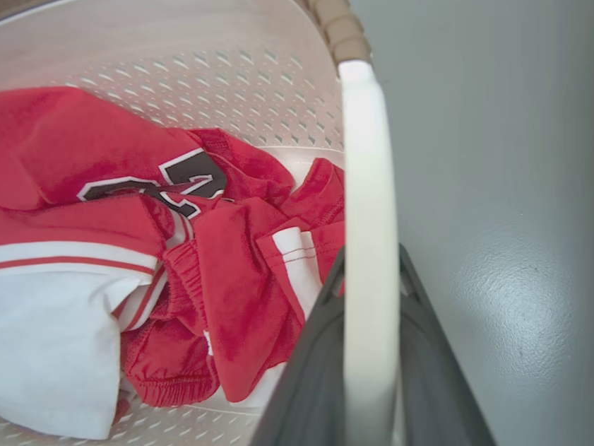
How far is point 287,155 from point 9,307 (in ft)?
0.600

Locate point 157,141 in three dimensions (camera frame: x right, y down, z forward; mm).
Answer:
(-82, -48, 223)

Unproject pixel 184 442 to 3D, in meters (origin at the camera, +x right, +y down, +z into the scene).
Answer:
(-0.067, 0.132, 0.219)

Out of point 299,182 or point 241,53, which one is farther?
point 299,182

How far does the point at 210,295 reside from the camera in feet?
0.657

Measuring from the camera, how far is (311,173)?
0.713ft

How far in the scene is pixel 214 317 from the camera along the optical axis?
0.199 metres

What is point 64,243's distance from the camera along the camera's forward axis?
21.6 centimetres

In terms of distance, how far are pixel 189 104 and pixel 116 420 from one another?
0.205m

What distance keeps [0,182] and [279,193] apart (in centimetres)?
15.0

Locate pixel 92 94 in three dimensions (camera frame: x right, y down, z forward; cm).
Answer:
(-10.9, -6.9, 20.4)

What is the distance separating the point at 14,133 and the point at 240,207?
0.118 m

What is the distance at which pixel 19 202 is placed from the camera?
0.217 metres

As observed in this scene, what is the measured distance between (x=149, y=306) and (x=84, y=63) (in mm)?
137

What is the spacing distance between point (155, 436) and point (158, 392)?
2.5cm

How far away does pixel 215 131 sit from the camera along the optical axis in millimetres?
228

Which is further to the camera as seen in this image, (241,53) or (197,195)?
(197,195)

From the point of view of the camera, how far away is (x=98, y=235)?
0.218 metres

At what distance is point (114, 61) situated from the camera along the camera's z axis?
0.177m

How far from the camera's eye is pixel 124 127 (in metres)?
0.214

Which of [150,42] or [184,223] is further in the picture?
[184,223]
